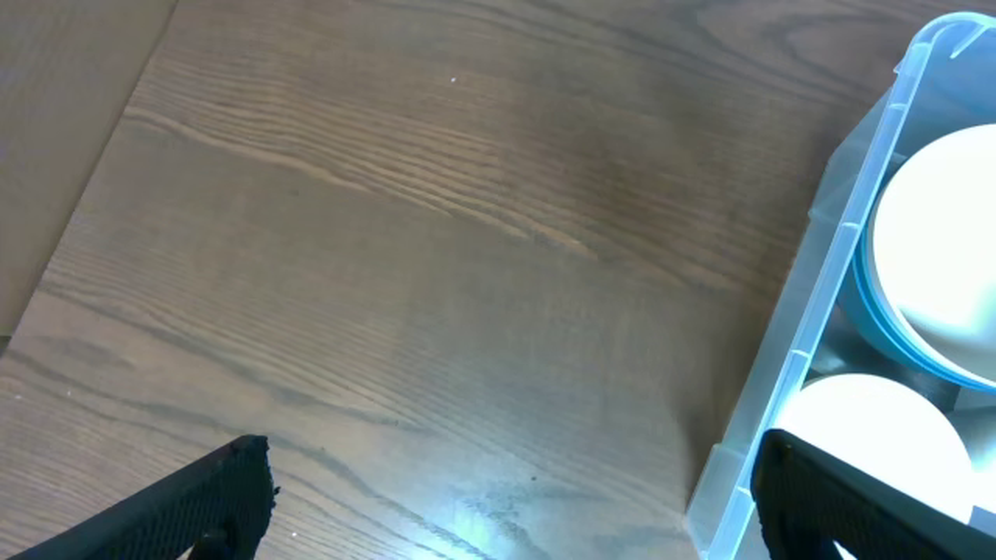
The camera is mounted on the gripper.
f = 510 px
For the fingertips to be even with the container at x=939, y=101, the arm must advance 0.308 metres.
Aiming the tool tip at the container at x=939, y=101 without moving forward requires 0.313 metres right and 0.030 metres up.
